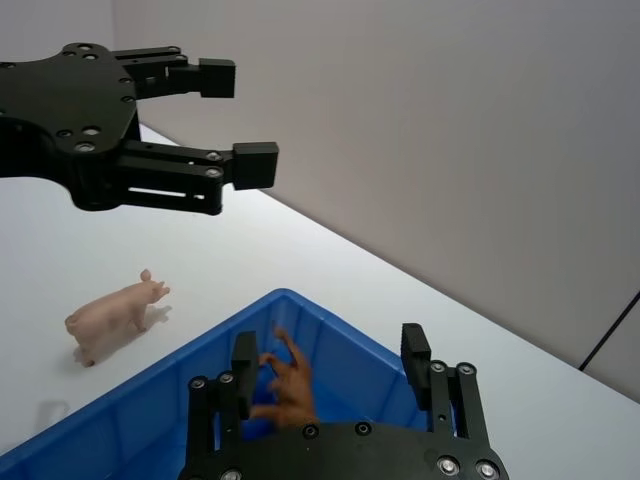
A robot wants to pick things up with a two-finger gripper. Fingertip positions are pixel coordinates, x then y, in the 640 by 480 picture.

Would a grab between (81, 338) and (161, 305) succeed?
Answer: No

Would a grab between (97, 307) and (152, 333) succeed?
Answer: Yes

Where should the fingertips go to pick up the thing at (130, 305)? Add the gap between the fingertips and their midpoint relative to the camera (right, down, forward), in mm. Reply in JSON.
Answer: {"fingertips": [[64, 331], [116, 349]], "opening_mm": 50, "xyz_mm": [-193, 85, 331]}

